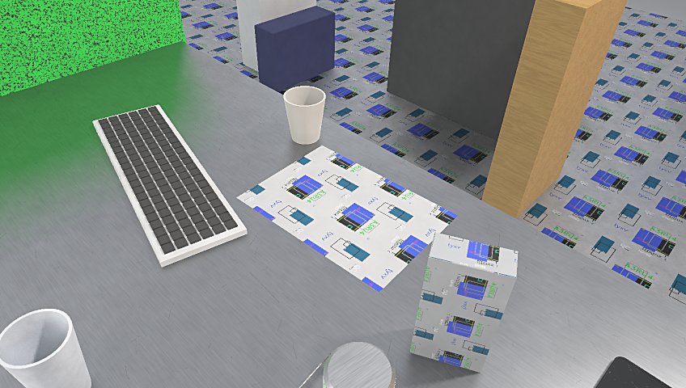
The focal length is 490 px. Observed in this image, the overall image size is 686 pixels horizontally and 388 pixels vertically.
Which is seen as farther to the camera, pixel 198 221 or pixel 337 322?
pixel 198 221

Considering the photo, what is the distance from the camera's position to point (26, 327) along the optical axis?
1.666 feet

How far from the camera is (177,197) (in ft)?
2.586

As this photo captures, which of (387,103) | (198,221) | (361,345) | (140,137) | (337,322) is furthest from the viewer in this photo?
(387,103)

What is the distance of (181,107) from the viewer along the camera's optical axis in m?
1.035

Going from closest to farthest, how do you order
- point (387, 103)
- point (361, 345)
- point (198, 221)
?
point (361, 345)
point (198, 221)
point (387, 103)

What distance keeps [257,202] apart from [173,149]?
0.687ft

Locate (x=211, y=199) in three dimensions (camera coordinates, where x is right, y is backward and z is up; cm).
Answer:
(-20.9, -78.3, -0.8)

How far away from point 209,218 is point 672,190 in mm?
2199

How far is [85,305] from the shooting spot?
2.097 ft

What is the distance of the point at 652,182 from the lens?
222.5 cm

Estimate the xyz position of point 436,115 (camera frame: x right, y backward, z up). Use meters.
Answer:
(0.501, -2.634, 0.423)

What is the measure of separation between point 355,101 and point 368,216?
2.015 m

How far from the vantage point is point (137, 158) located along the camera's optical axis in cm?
86.1

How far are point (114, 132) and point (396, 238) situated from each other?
1.882 feet

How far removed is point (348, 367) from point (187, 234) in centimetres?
37.4

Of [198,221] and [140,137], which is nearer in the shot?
[198,221]

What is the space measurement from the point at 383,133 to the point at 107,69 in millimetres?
1523

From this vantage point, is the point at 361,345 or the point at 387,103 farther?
the point at 387,103

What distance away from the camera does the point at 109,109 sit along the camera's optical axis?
3.346ft

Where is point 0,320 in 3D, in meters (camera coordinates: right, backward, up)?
(-0.430, -0.618, -0.159)

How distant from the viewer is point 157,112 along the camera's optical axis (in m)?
0.982

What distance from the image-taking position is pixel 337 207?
2.629 feet
